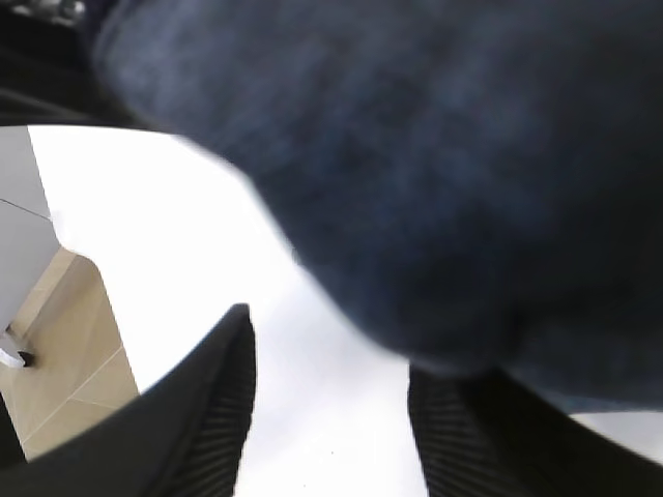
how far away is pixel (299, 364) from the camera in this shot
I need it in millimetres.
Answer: Depth: 235 millimetres.
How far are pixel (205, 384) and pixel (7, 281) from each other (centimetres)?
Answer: Straight line: 195.8 centimetres.
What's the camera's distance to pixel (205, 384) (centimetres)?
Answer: Close to 8.2 centimetres.
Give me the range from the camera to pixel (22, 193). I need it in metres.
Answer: I'd estimate 1.608 metres.
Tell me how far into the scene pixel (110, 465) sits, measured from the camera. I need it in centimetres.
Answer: Close to 6.1 centimetres.
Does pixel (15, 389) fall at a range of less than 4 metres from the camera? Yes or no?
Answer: yes
